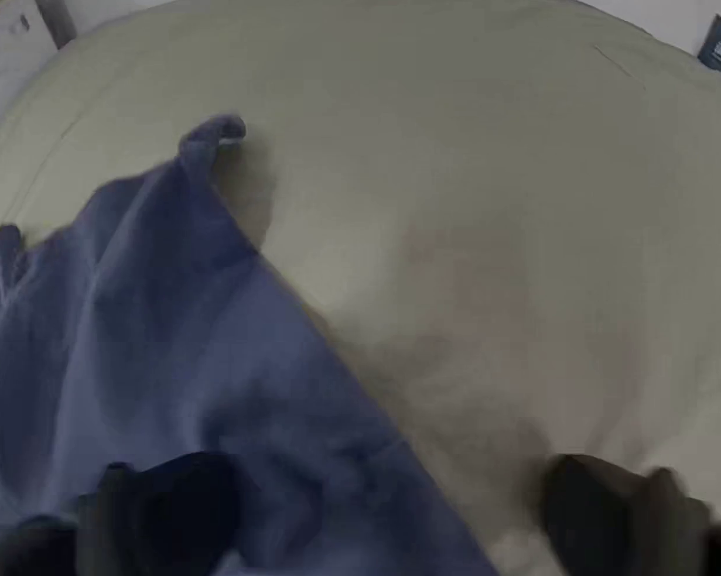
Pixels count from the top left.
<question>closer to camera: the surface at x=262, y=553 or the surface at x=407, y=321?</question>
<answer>Pretty sure it's the surface at x=262, y=553.</answer>
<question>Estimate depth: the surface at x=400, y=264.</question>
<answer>Maybe 123 millimeters.</answer>
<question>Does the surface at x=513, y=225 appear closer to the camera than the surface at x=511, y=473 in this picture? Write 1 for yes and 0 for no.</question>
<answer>0</answer>
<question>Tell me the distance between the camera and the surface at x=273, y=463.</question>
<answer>Its depth is about 93 millimeters.</answer>
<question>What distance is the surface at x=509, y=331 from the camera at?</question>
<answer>I'd say 107 millimeters.</answer>
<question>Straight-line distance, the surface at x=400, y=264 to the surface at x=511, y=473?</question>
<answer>83 millimeters or so.</answer>
